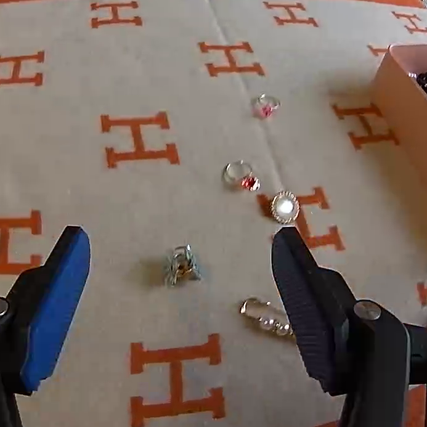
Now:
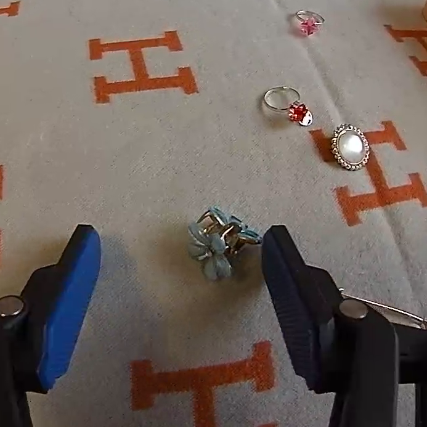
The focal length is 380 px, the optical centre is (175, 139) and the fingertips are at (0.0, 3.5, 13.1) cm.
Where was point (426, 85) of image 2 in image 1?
[357, 157]
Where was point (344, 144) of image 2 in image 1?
[279, 206]
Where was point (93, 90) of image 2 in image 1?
[105, 157]
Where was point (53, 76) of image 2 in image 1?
[74, 143]
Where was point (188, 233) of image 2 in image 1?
[167, 262]
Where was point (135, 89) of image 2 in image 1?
[135, 158]
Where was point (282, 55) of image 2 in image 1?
[243, 134]
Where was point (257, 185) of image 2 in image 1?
[215, 232]
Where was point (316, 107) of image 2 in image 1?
[263, 177]
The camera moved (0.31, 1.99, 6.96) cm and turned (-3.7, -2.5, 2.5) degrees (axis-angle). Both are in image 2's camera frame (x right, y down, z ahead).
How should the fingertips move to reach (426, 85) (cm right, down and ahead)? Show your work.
Same point in image 1: (357, 157)
Lens distortion: too large to triangulate
Estimated depth ~ 17.2 cm
Right of the camera ~ 13.6 cm
Down from the camera ~ -3.0 cm
From the fingertips = (right, down, depth) - fingertips = (13.6, -3.0, 17.2) - (0.0, 3.5, 13.1) = (13.6, -6.5, 4.1) cm
Between the fingers? no
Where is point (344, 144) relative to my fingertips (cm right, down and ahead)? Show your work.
Same point in image 1: (279, 206)
Lens distortion: too large to triangulate
Estimated depth ~ 14.7 cm
Right of the camera ~ 7.0 cm
Down from the camera ~ 0.2 cm
From the fingertips = (right, down, depth) - fingertips = (7.0, 0.2, 14.7) - (0.0, 3.5, 13.1) = (7.0, -3.3, 1.6) cm
Between the fingers? no
